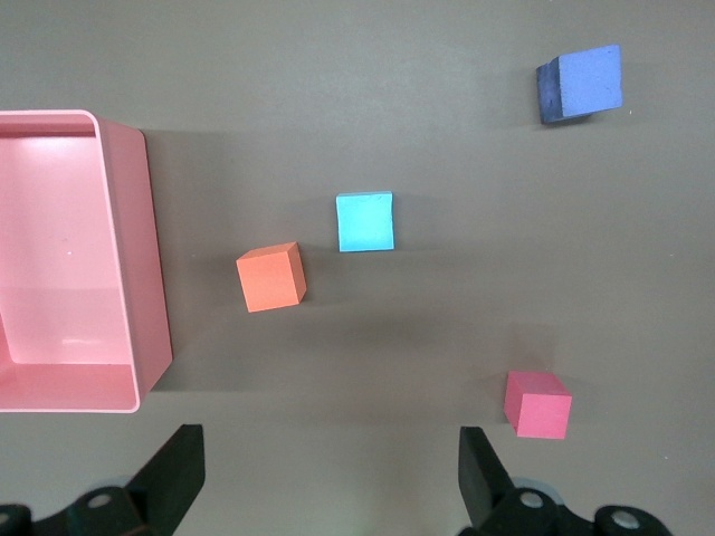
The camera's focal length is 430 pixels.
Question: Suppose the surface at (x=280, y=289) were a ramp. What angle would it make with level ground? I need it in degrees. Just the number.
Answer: 2

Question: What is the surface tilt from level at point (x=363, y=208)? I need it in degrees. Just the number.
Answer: 2

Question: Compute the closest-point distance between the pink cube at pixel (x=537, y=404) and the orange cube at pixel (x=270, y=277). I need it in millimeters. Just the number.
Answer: 276

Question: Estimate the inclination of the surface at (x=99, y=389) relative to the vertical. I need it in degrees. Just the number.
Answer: 1

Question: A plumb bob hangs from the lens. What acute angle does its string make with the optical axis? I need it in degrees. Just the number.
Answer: 14

